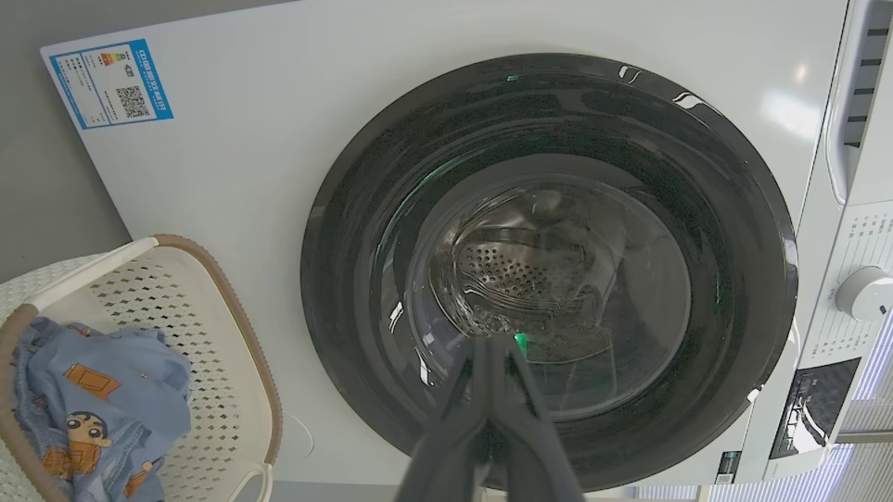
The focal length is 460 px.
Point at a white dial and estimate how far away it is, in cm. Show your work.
Position in the image: (867, 293)
Opposite edges: (851, 317), (882, 270)
Size in the image = sqrt((882 - 851)^2 + (317 - 270)^2) = 56 px
Physical size: about 5.2 cm
Distance from the camera = focal length * physical size / size in the image = 460 * 5.2 / 56 = 42.7 cm
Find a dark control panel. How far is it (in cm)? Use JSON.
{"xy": [813, 407], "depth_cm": 52.4}
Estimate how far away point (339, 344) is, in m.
0.463
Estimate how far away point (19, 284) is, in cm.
33.8
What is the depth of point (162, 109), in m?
0.398
